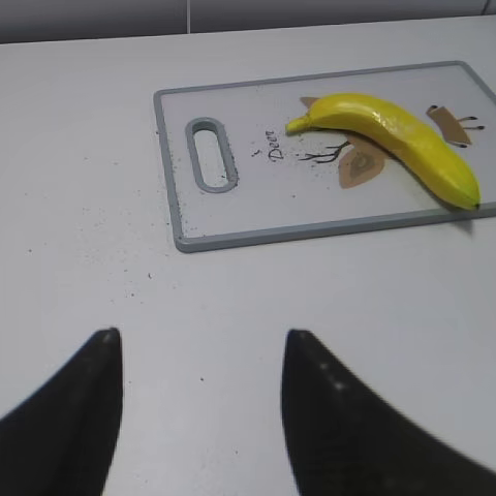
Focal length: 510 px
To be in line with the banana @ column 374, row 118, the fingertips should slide 16.8 cm to the right.
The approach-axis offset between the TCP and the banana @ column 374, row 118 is 38.8 cm.
